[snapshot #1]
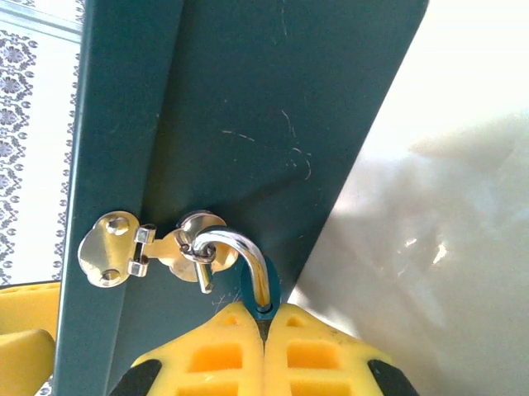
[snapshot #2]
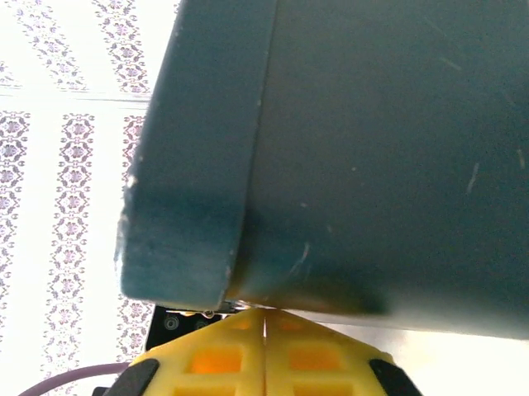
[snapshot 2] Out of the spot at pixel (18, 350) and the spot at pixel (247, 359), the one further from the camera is the spot at pixel (18, 350).
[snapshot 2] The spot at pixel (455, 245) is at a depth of 0.06 m.
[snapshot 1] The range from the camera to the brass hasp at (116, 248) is 0.08 m.
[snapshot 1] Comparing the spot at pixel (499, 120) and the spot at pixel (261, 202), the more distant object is the spot at pixel (261, 202).
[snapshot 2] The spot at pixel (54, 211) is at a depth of 0.70 m.
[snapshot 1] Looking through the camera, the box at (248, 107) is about 0.08 m away.
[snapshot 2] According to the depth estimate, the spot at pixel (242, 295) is 0.06 m from the camera.
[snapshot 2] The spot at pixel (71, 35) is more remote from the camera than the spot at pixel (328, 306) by 0.53 m.
